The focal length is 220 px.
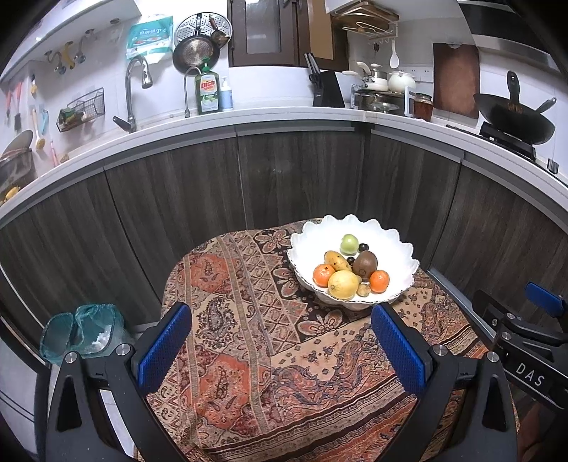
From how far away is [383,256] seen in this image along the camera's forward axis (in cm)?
49.5

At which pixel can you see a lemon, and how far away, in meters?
(343, 284), 0.378 meters

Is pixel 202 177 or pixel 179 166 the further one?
pixel 202 177

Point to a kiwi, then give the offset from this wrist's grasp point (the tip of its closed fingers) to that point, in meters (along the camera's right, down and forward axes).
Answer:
(366,263), offset (0.174, 0.011, 0.293)

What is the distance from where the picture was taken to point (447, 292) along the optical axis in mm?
483

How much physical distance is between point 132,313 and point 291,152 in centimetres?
87.0

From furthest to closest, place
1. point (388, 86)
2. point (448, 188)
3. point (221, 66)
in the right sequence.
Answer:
point (388, 86) > point (221, 66) > point (448, 188)

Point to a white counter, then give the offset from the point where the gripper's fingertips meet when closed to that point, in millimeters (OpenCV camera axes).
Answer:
[249,119], offset (-87, -360, 384)

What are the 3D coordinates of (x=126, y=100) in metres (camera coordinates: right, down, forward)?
(-0.715, -0.646, 0.651)

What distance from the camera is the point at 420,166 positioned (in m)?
0.490

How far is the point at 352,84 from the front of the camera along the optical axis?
3.333 ft

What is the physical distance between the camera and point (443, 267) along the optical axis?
0.492 meters

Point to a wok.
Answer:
(515, 114)

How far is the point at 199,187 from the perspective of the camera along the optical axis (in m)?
0.589

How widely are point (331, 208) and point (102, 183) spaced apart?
78.3 centimetres

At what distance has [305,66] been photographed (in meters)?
0.947

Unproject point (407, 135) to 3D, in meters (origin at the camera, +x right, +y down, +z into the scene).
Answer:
(0.359, -0.301, 0.495)

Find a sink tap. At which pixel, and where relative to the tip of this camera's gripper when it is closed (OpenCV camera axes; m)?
(128, 89), offset (-0.699, -0.730, 0.493)

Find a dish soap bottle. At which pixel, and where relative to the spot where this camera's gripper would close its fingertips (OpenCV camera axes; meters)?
(208, 92), offset (-0.331, -0.704, 0.647)

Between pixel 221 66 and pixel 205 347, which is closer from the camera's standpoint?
pixel 205 347

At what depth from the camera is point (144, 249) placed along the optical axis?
24.19 inches

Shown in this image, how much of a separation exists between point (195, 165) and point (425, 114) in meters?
1.032

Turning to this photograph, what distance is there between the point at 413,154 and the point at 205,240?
0.693 m
